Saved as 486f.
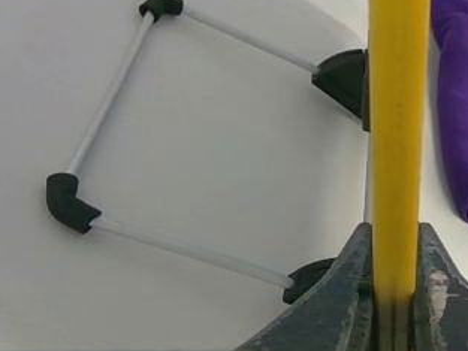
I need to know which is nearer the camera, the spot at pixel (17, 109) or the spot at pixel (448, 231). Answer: Between the spot at pixel (17, 109) and the spot at pixel (448, 231), the lens is nearest to the spot at pixel (17, 109).
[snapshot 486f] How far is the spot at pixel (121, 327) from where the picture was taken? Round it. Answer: From where the picture was taken, the spot at pixel (121, 327) is about 0.25 meters away.
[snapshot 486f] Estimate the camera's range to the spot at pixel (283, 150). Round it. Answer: The camera is separated from the spot at pixel (283, 150) by 0.35 meters.
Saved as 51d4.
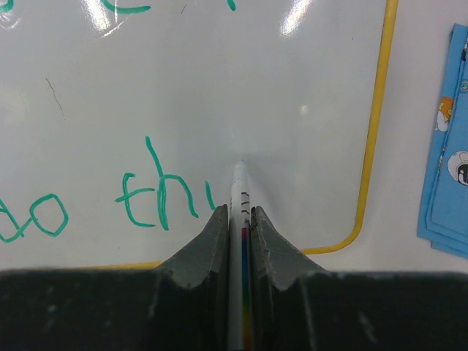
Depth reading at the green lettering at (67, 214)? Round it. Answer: The distance between the lens and the green lettering at (67, 214) is 0.23 meters.
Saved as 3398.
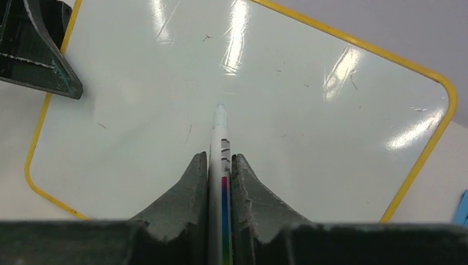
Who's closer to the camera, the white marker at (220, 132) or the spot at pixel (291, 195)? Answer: The white marker at (220, 132) and the spot at pixel (291, 195) differ in depth, and the closer of them is the white marker at (220, 132).
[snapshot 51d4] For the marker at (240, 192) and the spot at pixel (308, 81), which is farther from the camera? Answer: Between the marker at (240, 192) and the spot at pixel (308, 81), the greater distance from the camera belongs to the spot at pixel (308, 81).
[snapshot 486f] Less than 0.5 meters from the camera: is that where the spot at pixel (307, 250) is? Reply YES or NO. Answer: YES
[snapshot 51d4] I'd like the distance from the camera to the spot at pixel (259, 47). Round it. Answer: The estimated depth of the spot at pixel (259, 47) from the camera is 0.17 meters.
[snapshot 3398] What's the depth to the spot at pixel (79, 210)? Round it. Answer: The depth of the spot at pixel (79, 210) is 0.35 meters.
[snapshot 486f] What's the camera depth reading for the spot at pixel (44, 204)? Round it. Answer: From the lens, the spot at pixel (44, 204) is about 0.27 meters away.
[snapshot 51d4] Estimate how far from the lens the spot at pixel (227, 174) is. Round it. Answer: The estimated depth of the spot at pixel (227, 174) from the camera is 0.21 meters.
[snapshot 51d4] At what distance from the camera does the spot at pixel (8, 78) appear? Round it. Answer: The z-distance from the camera to the spot at pixel (8, 78) is 0.18 meters.
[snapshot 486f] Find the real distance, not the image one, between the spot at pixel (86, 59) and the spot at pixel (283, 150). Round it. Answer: The vector from the spot at pixel (86, 59) to the spot at pixel (283, 150) has a length of 0.10 meters.
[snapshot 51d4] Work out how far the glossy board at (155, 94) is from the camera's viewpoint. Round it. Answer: The glossy board at (155, 94) has a depth from the camera of 0.19 meters.
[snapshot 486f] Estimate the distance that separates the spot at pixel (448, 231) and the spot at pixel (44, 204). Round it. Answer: The distance from the spot at pixel (448, 231) to the spot at pixel (44, 204) is 0.22 meters.
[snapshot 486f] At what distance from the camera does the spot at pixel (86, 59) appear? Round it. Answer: The distance from the camera to the spot at pixel (86, 59) is 0.32 meters.
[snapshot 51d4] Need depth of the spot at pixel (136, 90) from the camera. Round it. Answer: The z-distance from the camera to the spot at pixel (136, 90) is 0.18 meters.
